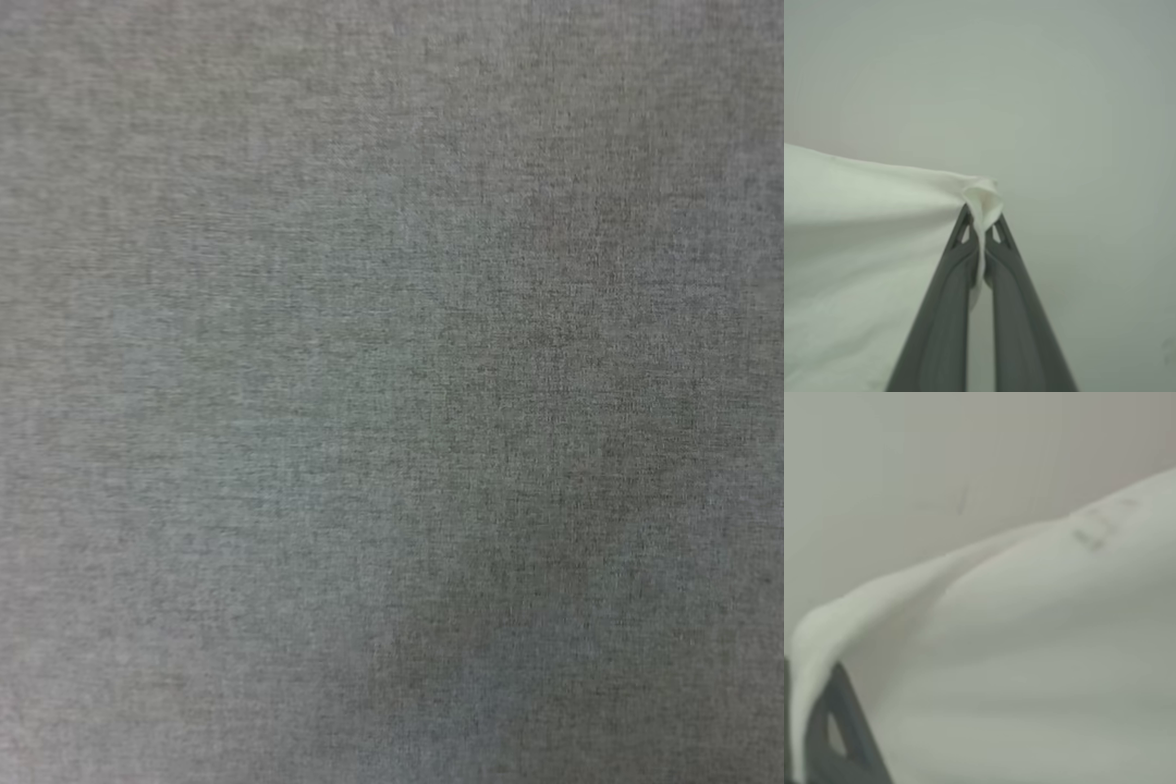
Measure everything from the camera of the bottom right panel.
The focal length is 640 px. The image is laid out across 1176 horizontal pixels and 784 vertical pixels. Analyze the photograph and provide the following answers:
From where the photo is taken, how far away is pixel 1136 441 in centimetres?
27.0

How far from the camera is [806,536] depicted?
23.8cm

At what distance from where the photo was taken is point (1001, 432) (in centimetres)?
25.3

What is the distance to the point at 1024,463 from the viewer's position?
0.258m

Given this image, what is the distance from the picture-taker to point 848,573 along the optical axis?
245mm

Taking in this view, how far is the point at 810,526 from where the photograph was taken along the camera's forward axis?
0.237 meters

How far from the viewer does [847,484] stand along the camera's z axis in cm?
23.9

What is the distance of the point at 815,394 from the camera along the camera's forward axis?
0.229m
